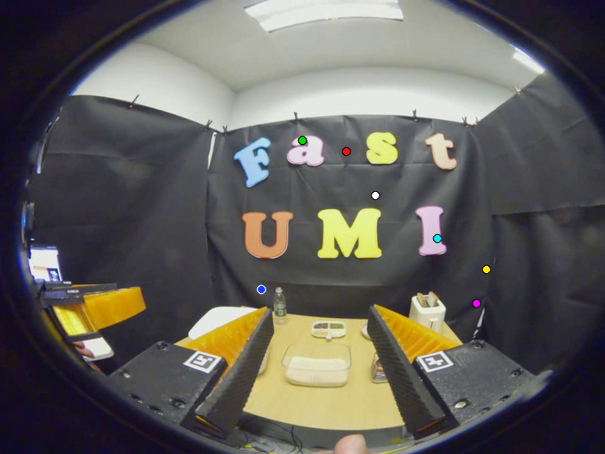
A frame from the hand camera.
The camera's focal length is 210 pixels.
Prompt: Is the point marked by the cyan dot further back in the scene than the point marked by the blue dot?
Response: no

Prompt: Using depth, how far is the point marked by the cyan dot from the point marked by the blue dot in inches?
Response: My estimate is 43.5 in.

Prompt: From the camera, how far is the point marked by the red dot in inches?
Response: Roughly 46.2 in from the viewpoint.

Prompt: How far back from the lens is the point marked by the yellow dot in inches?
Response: Roughly 32.7 in.

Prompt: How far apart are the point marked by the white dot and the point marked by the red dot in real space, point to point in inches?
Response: Close to 14.8 in.

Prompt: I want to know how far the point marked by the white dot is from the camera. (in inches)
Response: Around 43.9 in.

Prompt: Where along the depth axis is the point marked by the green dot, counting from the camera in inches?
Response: Looks like 48.1 in.

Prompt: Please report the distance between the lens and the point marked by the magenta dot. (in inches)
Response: It's about 32.3 in away.

